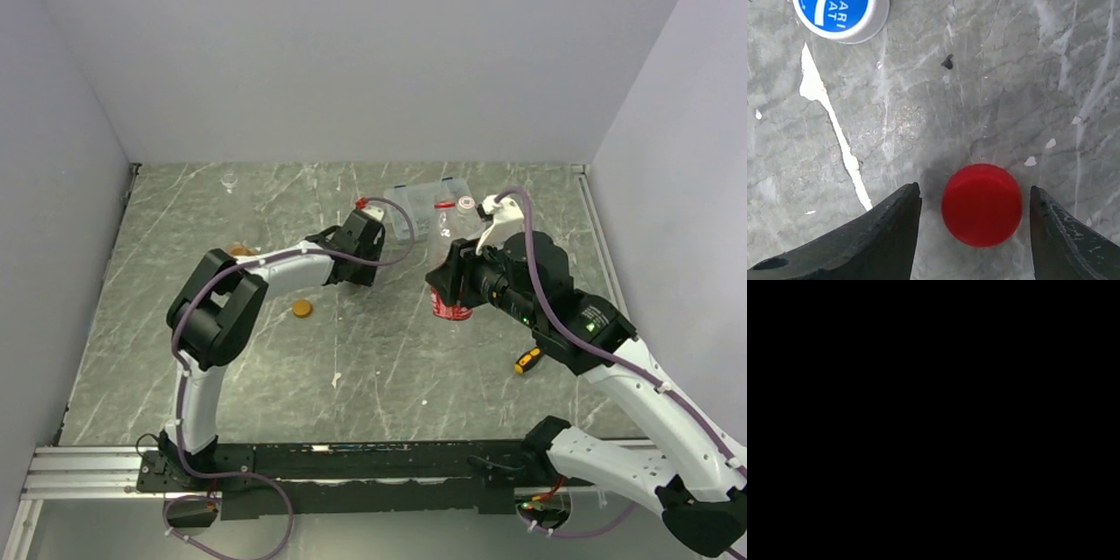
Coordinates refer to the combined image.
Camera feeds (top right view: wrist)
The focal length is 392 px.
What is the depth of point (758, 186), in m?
0.162
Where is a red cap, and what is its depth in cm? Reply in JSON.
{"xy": [981, 205], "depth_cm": 14.9}
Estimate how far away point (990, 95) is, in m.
0.152
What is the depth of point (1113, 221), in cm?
16.1
